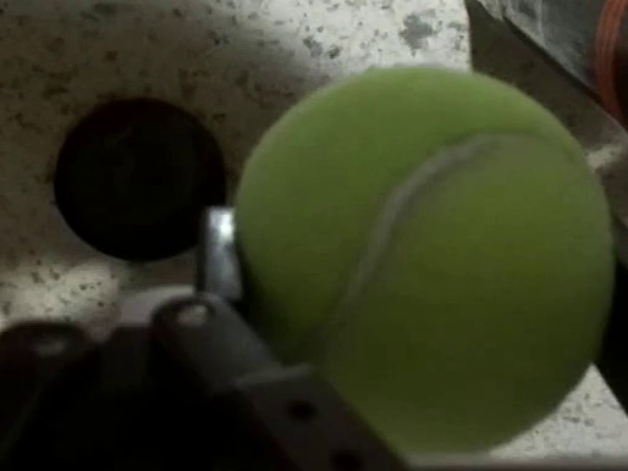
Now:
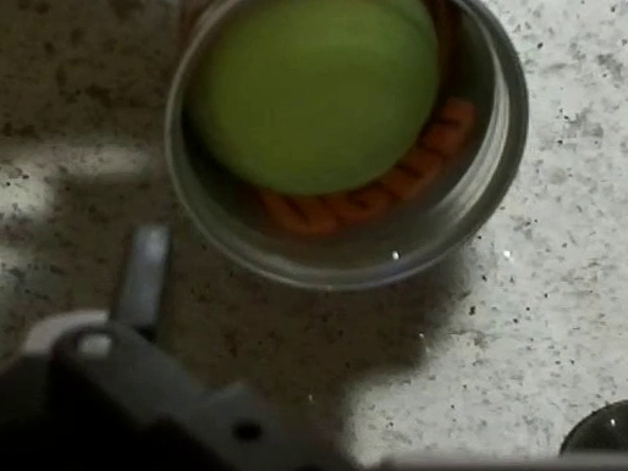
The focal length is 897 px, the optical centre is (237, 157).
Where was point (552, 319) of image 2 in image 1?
out of view
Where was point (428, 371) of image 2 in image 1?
out of view
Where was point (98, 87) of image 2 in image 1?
hidden
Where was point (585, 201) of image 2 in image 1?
out of view
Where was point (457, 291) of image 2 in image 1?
out of view
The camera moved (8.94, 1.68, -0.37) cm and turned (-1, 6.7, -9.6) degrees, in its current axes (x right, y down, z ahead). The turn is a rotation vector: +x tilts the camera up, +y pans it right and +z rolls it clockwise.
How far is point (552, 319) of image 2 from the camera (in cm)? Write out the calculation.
Match in image 1: out of view, so can't triangulate
Estimated depth: about 47.9 cm
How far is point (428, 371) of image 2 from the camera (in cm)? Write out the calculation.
Match in image 1: out of view, so can't triangulate
Estimated depth: about 48.7 cm
